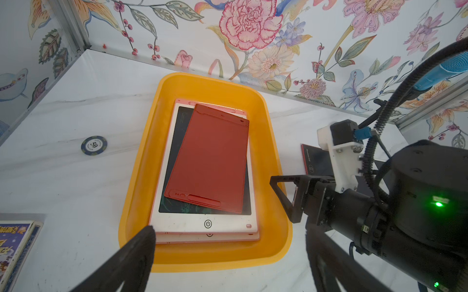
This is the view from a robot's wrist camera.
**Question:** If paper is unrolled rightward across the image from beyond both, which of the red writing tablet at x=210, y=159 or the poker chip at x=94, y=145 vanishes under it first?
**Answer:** The poker chip

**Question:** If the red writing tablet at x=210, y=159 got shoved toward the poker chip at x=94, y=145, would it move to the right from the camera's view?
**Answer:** No

